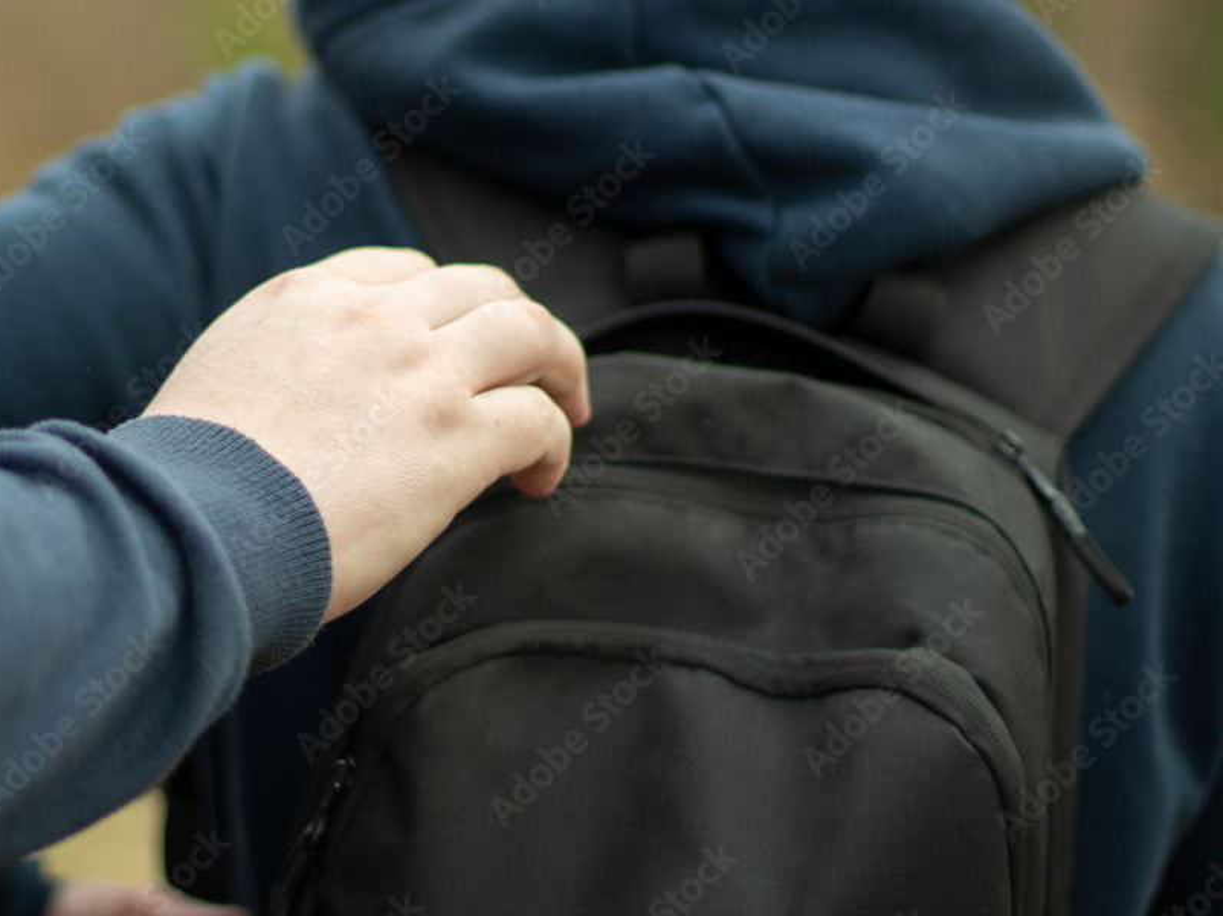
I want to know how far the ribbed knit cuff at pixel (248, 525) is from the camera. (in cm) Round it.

The camera sees the ribbed knit cuff at pixel (248, 525) at a depth of 47 centimetres.

